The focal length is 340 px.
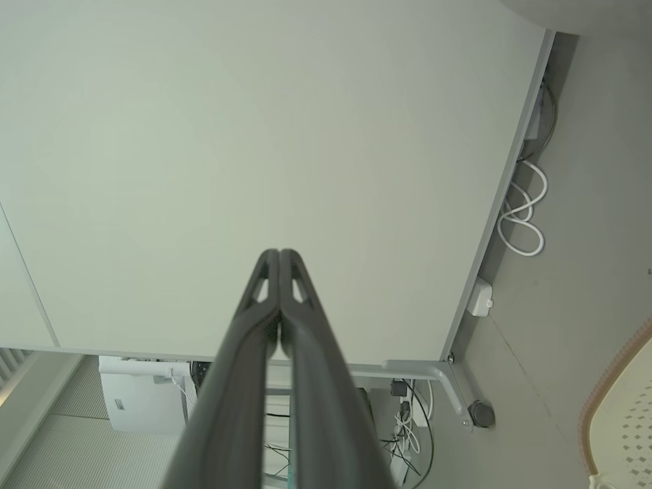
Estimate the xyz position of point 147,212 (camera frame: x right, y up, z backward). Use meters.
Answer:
(-0.405, 0.074, -0.709)

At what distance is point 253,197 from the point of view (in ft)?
2.36

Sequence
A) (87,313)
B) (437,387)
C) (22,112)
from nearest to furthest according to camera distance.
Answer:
(22,112) < (87,313) < (437,387)

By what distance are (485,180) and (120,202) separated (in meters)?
0.80

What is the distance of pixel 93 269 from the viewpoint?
772 mm

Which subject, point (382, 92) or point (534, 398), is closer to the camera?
point (382, 92)

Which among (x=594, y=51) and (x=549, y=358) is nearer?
(x=594, y=51)

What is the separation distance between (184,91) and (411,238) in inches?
22.86

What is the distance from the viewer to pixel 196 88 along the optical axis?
1.959 ft

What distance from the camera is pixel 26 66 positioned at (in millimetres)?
535

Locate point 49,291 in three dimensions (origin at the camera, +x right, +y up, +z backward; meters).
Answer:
(-0.743, -0.127, -0.794)

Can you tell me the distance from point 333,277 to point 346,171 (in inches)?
10.78

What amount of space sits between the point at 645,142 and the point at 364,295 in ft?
1.94

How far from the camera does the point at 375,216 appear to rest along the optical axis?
76.6cm

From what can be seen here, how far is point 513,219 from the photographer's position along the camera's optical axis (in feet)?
2.67

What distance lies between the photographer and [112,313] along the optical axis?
848 millimetres

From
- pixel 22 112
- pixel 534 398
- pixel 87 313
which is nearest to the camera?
pixel 22 112

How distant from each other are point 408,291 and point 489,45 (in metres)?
0.55

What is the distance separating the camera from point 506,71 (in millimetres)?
637

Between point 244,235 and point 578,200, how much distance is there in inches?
26.08

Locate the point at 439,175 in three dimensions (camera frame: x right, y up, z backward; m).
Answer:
(0.238, 0.147, -0.730)

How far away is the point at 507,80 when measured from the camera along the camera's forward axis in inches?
25.44

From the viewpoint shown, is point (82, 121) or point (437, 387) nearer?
point (82, 121)
